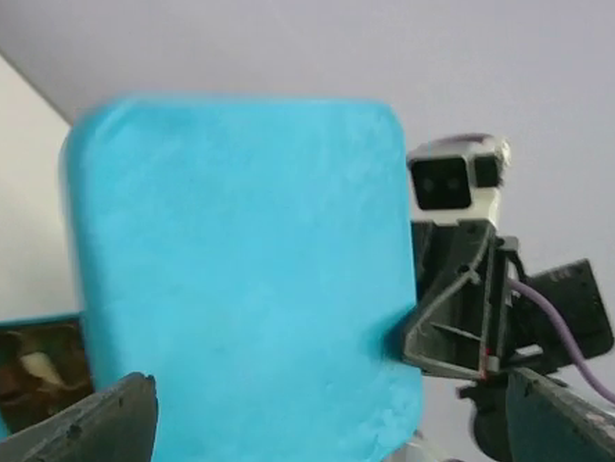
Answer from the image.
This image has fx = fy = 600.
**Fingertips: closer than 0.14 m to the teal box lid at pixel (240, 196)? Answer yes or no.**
yes

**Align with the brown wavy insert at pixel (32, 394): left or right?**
From the hand's current position, the brown wavy insert at pixel (32, 394) is to the left.

